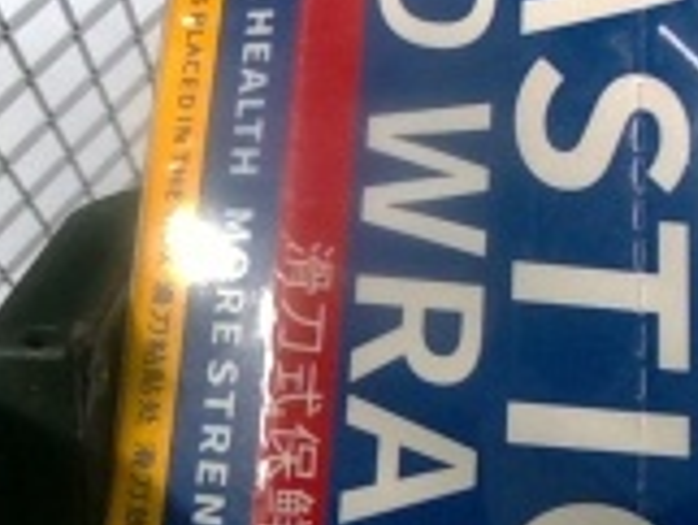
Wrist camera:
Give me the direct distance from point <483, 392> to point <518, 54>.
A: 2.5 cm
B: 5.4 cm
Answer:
A: 2.5 cm
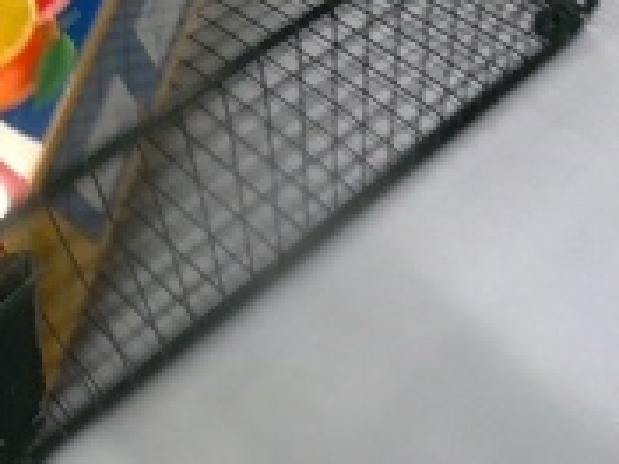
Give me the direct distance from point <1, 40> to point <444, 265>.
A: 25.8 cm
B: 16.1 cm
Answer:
B: 16.1 cm
